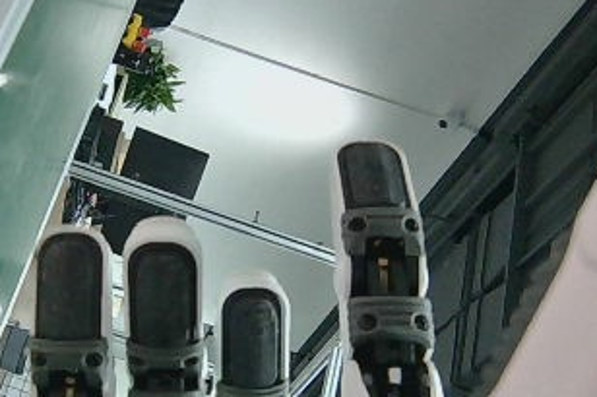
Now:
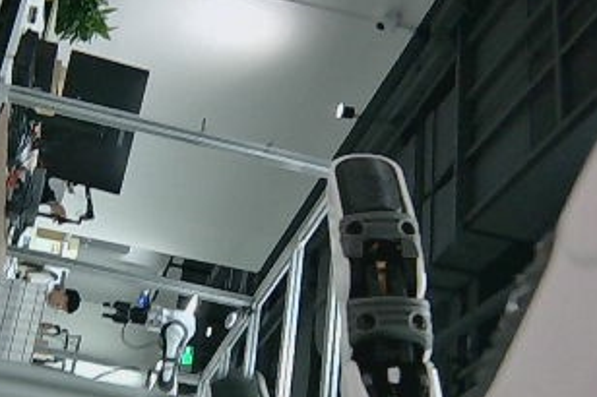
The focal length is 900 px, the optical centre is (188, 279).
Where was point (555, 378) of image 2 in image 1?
on the gripper
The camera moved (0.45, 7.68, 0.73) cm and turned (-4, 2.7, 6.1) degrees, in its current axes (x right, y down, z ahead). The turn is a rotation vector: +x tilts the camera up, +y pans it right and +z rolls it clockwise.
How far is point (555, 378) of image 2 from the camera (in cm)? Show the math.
Same point in image 1: it moves with the camera, so can't triangulate
Depth ≈ 8.2 cm
